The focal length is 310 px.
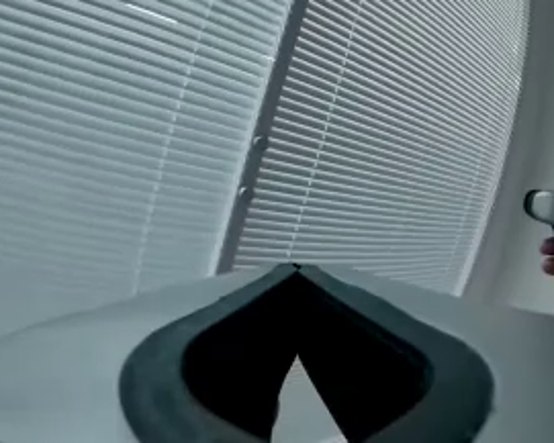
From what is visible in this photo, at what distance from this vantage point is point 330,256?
85.8 centimetres

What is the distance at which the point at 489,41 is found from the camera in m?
0.852

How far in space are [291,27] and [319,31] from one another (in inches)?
3.28

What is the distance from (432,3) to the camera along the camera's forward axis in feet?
2.241

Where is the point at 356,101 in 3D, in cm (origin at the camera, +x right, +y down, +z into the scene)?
(20.0, -29.2, 70.6)

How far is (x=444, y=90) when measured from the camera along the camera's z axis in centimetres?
82.8

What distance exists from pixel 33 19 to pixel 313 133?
2.014 feet

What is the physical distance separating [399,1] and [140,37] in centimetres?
67.0

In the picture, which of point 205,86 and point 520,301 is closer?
point 205,86

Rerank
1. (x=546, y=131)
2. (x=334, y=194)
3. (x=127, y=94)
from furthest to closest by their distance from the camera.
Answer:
(x=546, y=131) > (x=334, y=194) > (x=127, y=94)

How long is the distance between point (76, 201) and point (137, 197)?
115 mm

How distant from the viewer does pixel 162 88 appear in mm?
516

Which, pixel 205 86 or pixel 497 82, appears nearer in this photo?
pixel 205 86

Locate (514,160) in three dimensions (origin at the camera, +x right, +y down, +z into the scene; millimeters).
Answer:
(1055, -205, 1152)

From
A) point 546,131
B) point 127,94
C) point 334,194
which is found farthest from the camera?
point 546,131

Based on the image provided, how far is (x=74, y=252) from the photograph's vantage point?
0.568 m

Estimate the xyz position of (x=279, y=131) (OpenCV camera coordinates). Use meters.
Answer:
(0.004, -0.193, 0.650)

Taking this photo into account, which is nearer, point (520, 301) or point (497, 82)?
point (497, 82)

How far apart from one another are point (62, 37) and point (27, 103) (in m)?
0.130

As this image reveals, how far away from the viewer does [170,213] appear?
24.42 inches

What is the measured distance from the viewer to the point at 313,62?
615 millimetres

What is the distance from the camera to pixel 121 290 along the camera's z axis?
2.094 feet

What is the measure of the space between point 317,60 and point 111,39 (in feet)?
1.430
